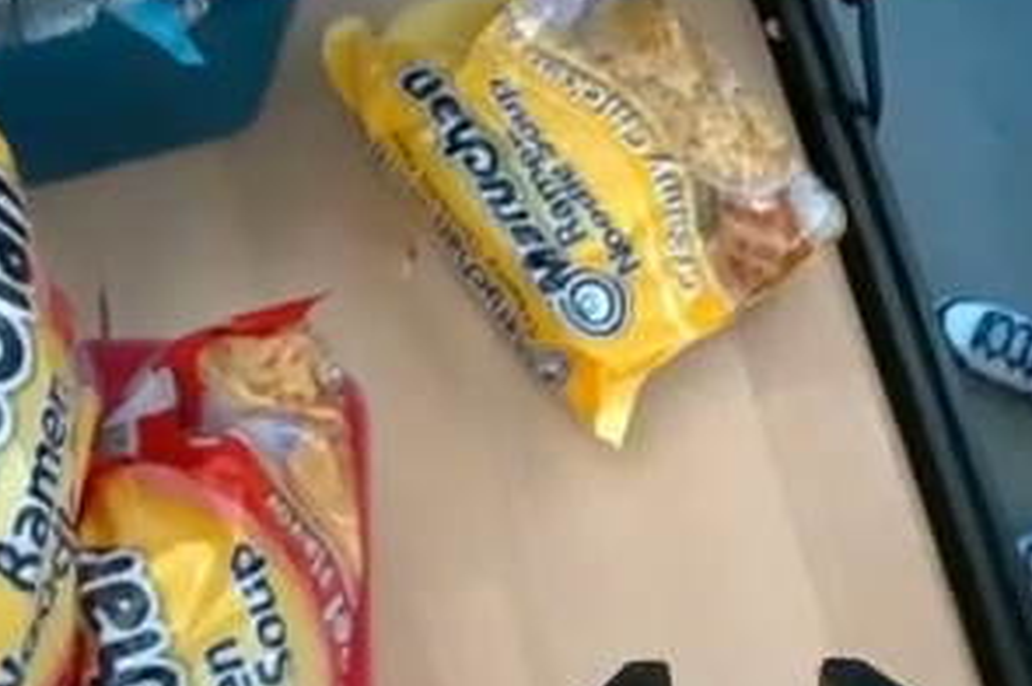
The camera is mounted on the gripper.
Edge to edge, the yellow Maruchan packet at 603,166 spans 13.1 cm.
